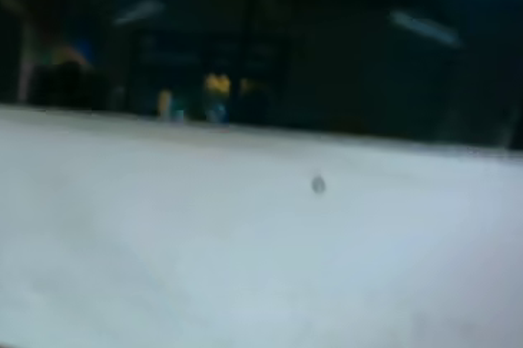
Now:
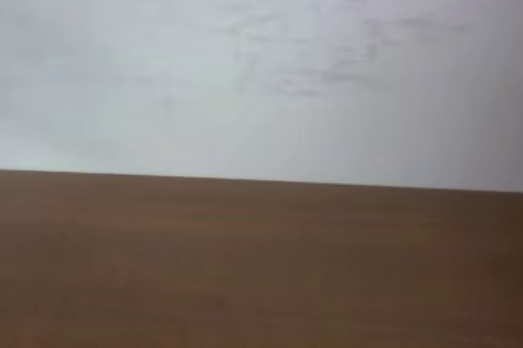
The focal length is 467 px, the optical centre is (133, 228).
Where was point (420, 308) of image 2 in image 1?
out of view
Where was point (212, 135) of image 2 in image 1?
out of view
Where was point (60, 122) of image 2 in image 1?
[132, 337]
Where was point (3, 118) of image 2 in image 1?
[84, 323]
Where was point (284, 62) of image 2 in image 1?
[338, 330]
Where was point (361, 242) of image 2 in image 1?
out of view
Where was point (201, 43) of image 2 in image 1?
[266, 300]
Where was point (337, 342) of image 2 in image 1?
out of view
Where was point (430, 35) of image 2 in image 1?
[474, 334]
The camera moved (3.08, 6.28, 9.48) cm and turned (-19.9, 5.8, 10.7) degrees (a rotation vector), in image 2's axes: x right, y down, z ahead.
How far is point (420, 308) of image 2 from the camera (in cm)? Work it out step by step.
Match in image 1: out of view, so can't triangulate
Depth ≈ 37.6 cm
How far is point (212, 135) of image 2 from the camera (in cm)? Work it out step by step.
Match in image 1: out of view, so can't triangulate
Depth ≈ 59.0 cm
